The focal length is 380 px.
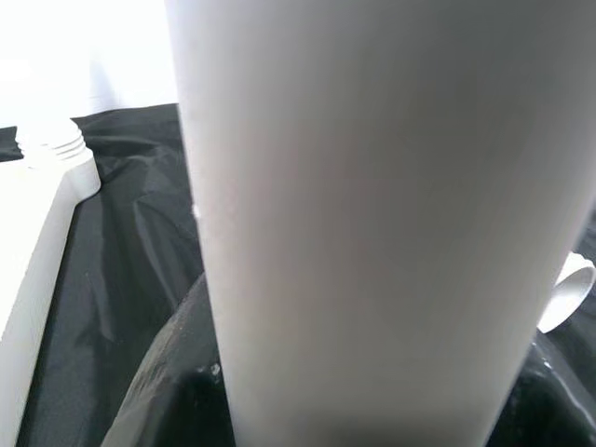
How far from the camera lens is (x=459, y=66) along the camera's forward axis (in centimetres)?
3.8

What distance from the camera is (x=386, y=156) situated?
4.2 cm

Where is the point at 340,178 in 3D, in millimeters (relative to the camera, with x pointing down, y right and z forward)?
(-4, 5, 43)

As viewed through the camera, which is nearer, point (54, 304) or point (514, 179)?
point (514, 179)

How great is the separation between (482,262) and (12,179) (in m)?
0.339

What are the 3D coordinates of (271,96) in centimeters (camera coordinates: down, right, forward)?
(-1.3, -0.3, 4.0)

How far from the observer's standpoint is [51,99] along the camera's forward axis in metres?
0.437

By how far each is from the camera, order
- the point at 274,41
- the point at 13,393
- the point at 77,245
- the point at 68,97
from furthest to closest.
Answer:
the point at 68,97 → the point at 77,245 → the point at 13,393 → the point at 274,41

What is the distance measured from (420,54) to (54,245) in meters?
0.287

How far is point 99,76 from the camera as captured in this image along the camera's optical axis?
44.4cm

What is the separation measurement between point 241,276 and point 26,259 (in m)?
0.229

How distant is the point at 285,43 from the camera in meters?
0.038

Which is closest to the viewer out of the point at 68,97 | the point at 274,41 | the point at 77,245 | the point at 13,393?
the point at 274,41

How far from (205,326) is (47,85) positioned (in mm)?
487

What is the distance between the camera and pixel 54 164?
0.973ft

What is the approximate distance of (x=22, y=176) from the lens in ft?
0.942

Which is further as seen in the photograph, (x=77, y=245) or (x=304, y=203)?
(x=77, y=245)

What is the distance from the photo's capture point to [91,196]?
1.058 feet

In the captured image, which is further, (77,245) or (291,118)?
(77,245)

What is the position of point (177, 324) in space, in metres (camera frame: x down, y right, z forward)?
(0.019, -0.020, 0.064)

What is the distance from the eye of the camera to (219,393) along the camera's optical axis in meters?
0.059

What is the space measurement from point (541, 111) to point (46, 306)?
0.267 metres

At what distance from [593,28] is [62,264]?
11.62 inches
